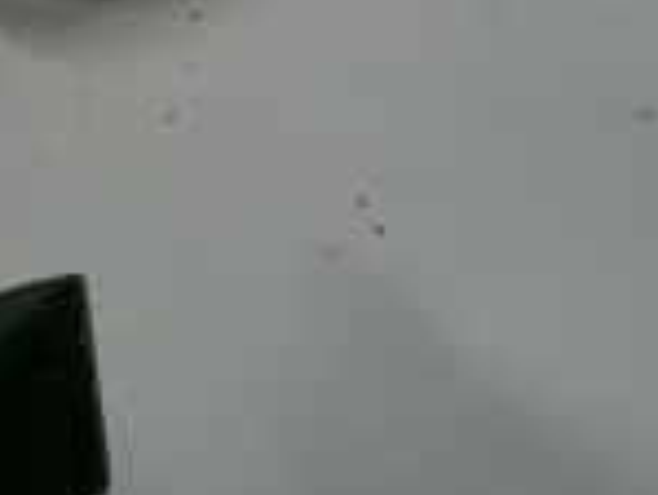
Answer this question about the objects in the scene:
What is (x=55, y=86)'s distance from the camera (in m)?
0.177

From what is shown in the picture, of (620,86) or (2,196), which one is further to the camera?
(2,196)

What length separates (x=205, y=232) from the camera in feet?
0.494

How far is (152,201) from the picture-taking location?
0.157m

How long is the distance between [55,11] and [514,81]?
0.090 m

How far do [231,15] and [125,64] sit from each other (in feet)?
0.067

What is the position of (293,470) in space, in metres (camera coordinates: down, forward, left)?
(0.029, 0.126, 0.004)

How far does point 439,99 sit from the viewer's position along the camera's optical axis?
0.496 ft

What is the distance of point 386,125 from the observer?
0.497 feet

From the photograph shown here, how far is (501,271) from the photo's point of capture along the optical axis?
132 mm

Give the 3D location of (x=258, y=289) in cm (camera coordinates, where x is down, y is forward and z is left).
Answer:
(0.6, 14.2, 1.0)

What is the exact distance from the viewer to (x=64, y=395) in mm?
90

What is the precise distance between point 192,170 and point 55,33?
0.155 feet

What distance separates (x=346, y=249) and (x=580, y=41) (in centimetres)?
5.1

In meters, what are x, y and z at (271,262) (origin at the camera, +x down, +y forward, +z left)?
(0.002, 0.144, 0.008)

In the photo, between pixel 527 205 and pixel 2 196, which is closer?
pixel 527 205

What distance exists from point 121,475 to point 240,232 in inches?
1.53

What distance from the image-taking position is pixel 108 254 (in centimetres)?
15.4

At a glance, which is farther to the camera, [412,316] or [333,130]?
[333,130]

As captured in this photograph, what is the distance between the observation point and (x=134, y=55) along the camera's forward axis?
176 millimetres

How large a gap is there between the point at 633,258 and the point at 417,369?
0.033 metres
